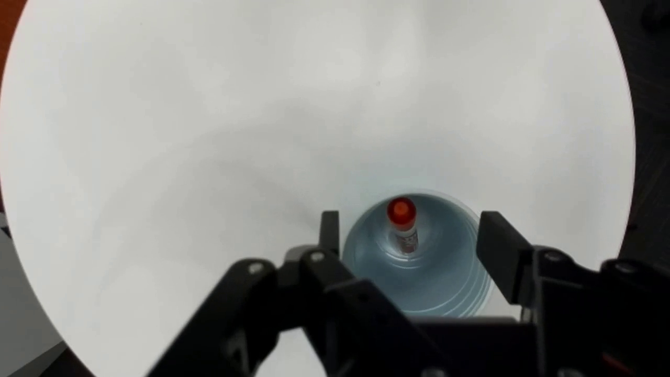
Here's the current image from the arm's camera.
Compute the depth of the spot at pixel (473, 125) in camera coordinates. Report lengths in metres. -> Roughly 0.337 m.
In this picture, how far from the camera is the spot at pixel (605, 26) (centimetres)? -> The camera is 31.9 cm from the spot at pixel (605, 26).
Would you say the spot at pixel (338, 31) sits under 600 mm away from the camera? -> yes
